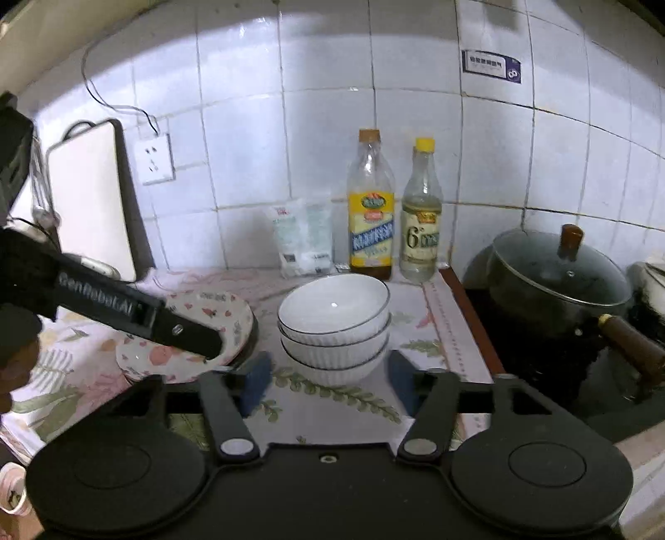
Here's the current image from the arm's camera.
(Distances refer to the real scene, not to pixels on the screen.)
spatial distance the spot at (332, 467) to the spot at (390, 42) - 554 mm
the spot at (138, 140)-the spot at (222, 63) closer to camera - The spot at (222, 63)
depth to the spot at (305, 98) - 445 mm
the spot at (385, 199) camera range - 471 mm
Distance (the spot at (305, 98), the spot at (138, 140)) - 342 mm
